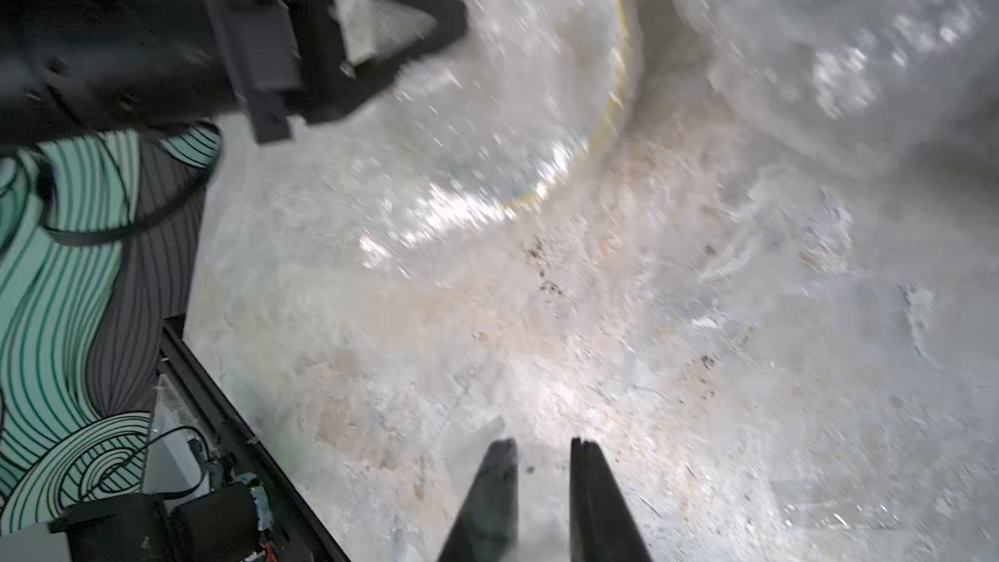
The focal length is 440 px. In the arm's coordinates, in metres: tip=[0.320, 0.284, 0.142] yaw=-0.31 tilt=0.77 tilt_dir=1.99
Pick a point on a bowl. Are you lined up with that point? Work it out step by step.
Bowl: at (615, 98)
Where the gripper would land, going straight down: (693, 350)
Offset right in the picture ≈ -0.011 m
Offset up in the picture ≈ 0.100 m
Picture right, in the arm's axes = (cos(yaw), sin(yaw)) = (cos(-0.31), sin(-0.31)) = (0.952, -0.305)
Picture up, in the arm's axes = (-sin(yaw), cos(yaw)) = (0.305, 0.952)
Move = offset right · picture right + offset up · picture up = -0.011 · (0.952, -0.305) + 0.100 · (0.305, 0.952) = (0.020, 0.099) m
Goal = tip + move = (0.320, 0.284) + (0.020, 0.099) = (0.340, 0.383) m
Distance to move = √(0.020² + 0.099²) = 0.101 m
Lined up (within 0.02 m)? 0.101 ≥ 0.02, so no
